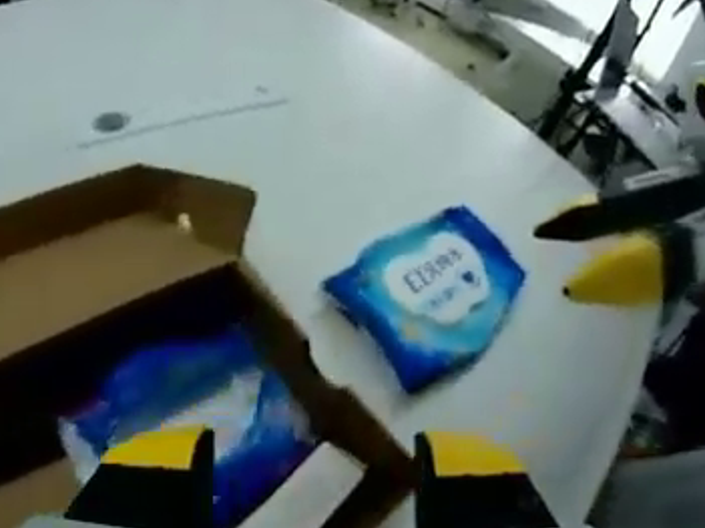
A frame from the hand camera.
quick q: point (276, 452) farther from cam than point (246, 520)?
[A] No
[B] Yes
B
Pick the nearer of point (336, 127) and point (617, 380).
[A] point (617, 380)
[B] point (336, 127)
A
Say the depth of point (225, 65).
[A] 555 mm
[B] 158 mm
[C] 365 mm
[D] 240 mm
A
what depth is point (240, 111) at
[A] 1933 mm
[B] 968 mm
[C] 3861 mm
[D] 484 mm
D
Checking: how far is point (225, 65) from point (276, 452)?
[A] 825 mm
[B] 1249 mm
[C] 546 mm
C
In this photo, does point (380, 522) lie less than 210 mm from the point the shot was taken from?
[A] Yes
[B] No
A
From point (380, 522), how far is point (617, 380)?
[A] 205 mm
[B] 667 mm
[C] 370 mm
C
